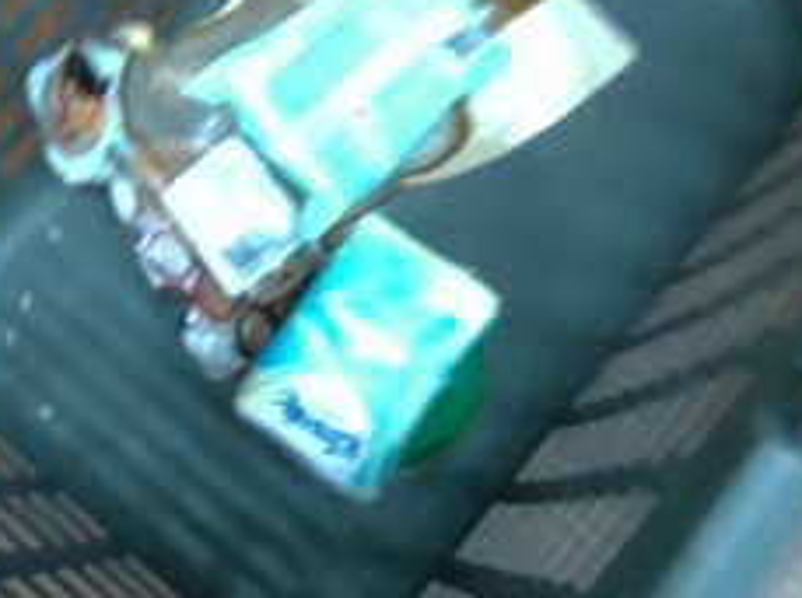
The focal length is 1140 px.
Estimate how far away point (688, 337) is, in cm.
34.0
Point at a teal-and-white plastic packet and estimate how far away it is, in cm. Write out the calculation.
Location: (393, 312)
Opposite edges: (297, 456), (433, 253)
Apparent span = √((433 - 297)² + (456 - 253)²) = 244 px
Real span ≈ 7.5 cm
Distance = focal length × real span / apparent span = 1140 × 7.5 / 244 = 35.0 cm
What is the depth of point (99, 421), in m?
0.452
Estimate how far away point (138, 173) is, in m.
0.444
